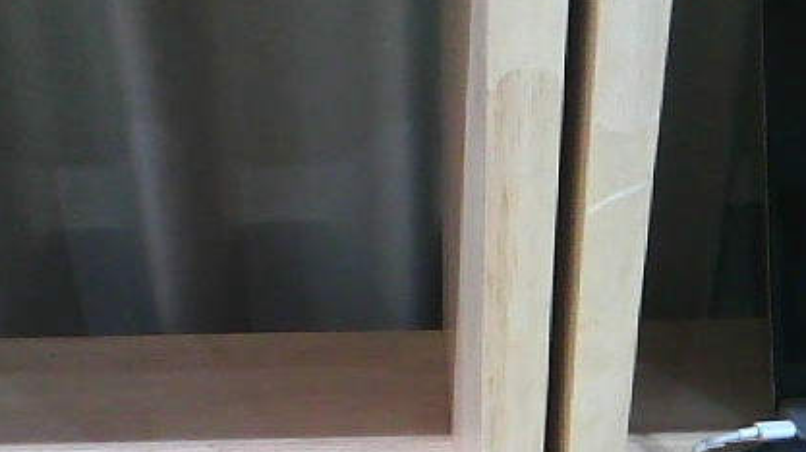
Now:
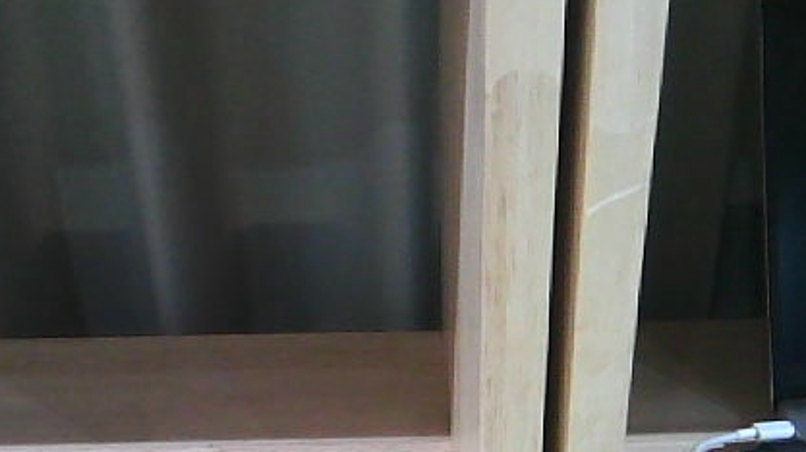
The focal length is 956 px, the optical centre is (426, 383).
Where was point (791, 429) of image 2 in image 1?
[793, 429]
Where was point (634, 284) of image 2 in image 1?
[637, 283]
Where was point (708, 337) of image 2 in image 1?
[709, 336]
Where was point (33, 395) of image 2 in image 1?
[33, 394]
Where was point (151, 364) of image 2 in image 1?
[151, 363]
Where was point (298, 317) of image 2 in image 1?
[298, 317]
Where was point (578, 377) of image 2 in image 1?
[580, 376]
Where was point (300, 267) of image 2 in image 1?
[300, 266]
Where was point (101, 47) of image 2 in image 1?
[101, 45]
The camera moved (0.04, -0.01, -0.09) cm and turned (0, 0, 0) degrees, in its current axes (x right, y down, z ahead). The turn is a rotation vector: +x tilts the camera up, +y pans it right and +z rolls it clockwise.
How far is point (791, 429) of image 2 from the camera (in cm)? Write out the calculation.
Same point in image 1: (793, 429)
Lens distortion: small
Corrected for the turn = (793, 429) rotated by (0, 0, 0) degrees = (793, 429)
Parallax in x = 793 - 791 = 2 px, too small to triangulate
Estimated depth: about 43.8 cm
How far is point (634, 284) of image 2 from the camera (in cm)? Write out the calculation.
Same point in image 1: (637, 283)
Lens distortion: small
Corrected for the turn = (637, 283) rotated by (0, 0, 0) degrees = (637, 283)
Parallax in x = 637 - 634 = 3 px, too small to triangulate
Estimated depth: about 24.7 cm
